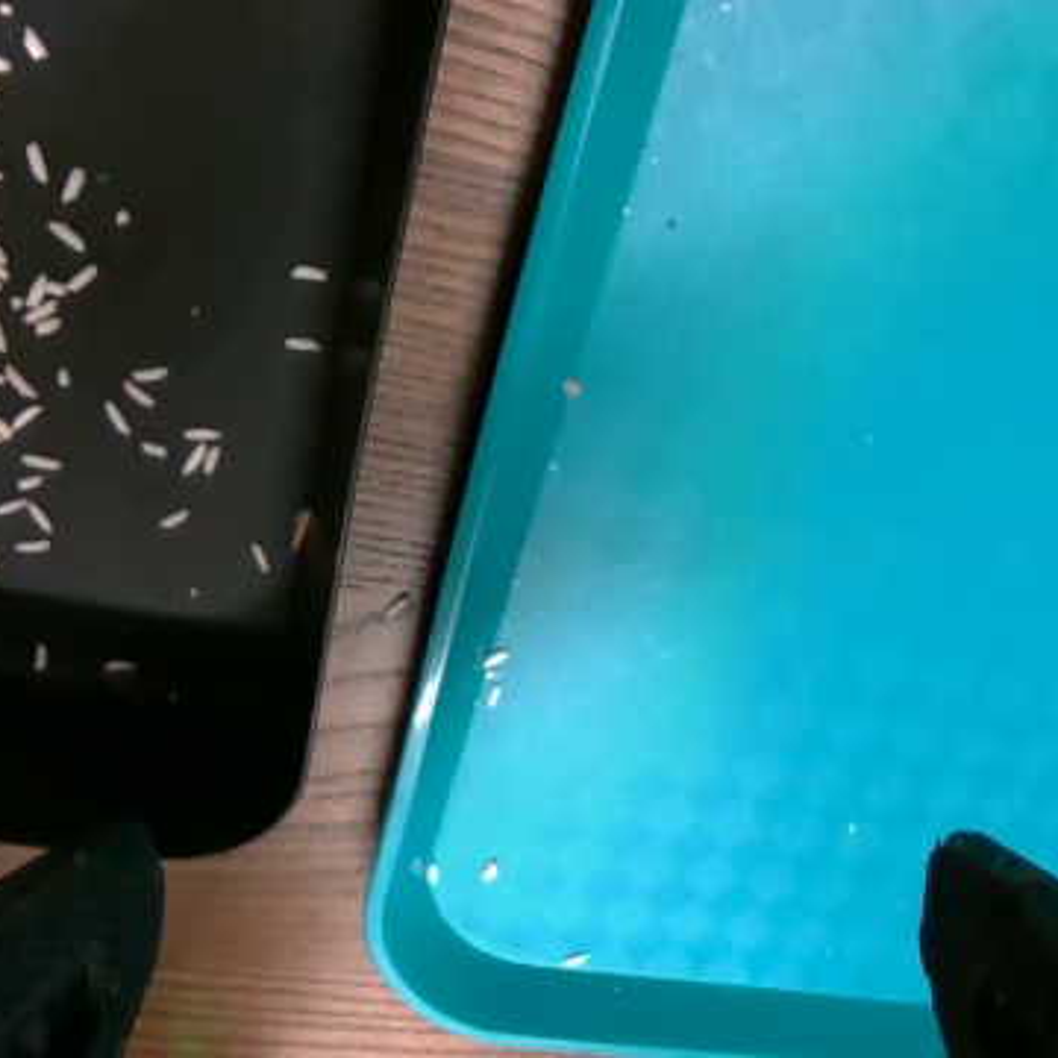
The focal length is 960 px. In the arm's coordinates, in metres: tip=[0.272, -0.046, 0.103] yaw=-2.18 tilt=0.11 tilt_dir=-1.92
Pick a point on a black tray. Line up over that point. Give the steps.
Black tray: pixel (233, 113)
Spot straight below the gripper: (486, 492)
Gap right in the image ≈ -0.042 m
Gap up in the image ≈ 0.067 m
Image right, in the arm's axes = (cos(yaw), sin(yaw)) = (cos(-2.18), sin(-2.18)) = (-0.572, -0.820)
Image up, in the arm's axes = (-sin(yaw), cos(yaw)) = (0.820, -0.572)
Move = gap right × image right + gap up × image up = -0.042 × (-0.572, -0.820) + 0.067 × (0.820, -0.572) = (0.079, -0.004) m
Target = tip + move = (0.272, -0.046) + (0.079, -0.004) = (0.351, -0.050) m
Length of the move = √(0.079² + (-0.004)²) = 0.079 m
Already lined up (within 0.02 m)? 0.079 ≥ 0.02, so no
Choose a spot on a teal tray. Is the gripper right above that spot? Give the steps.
Teal tray: pixel (971, 524)
Spot straight below the gripper: (486, 492)
Gap right in the image ≈ 0.109 m
Gap up in the image ≈ -0.015 m
Image right, in the arm's axes = (cos(yaw), sin(yaw)) = (cos(-2.18), sin(-2.18)) = (-0.572, -0.820)
Image up, in the arm's axes = (-sin(yaw), cos(yaw)) = (0.820, -0.572)
Move = gap right × image right + gap up × image up = 0.109 × (-0.572, -0.820) + (-0.015) × (0.820, -0.572) = (-0.075, -0.081) m
Target = tip + move = (0.272, -0.046) + (-0.075, -0.081) = (0.197, -0.127) m
Length of the move = √((-0.075)² + (-0.081)²) = 0.110 m
Lined up (within 0.02 m)? 0.110 ≥ 0.02, so no
